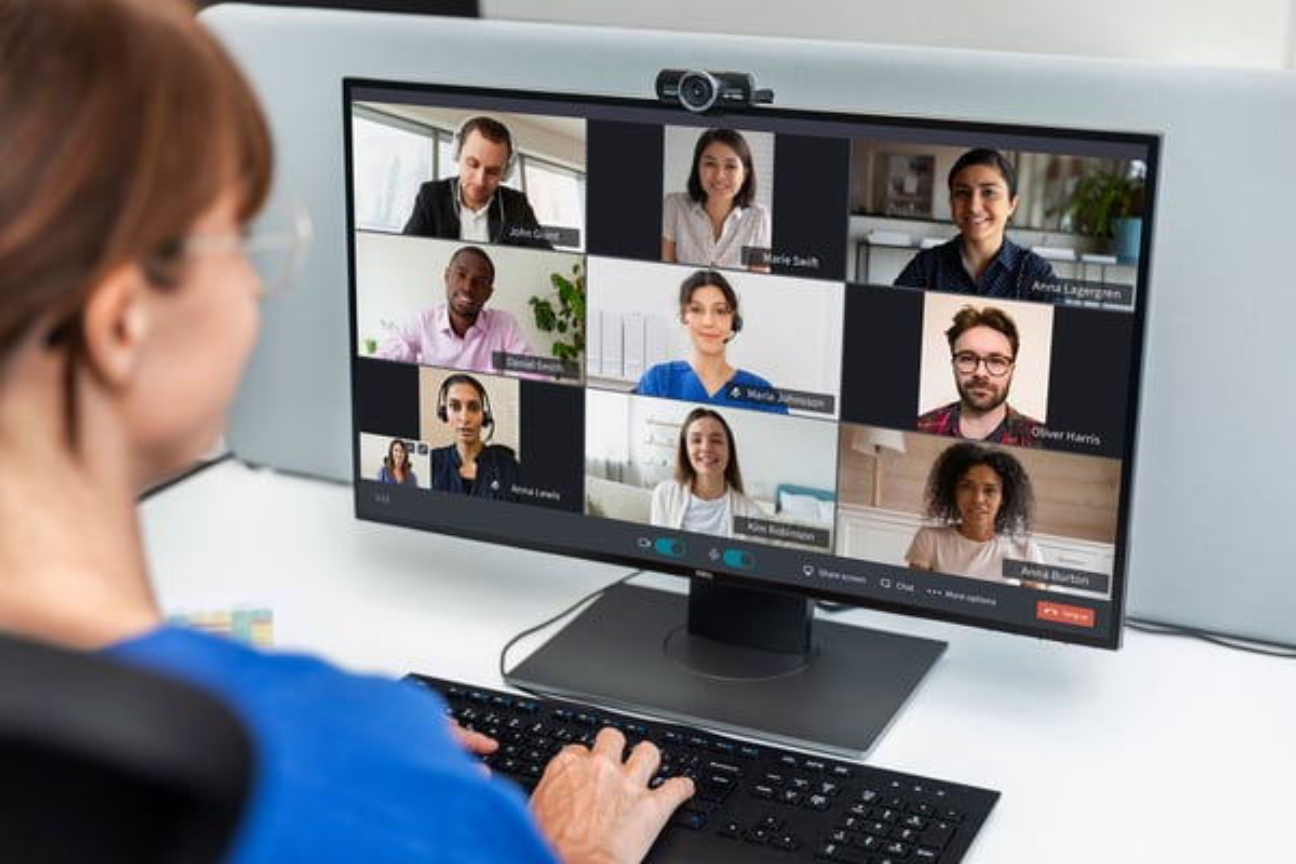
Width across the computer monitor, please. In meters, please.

0.50 m

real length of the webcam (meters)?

0.07 m

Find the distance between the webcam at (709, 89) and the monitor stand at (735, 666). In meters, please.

0.38 m

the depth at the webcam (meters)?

1.72 m

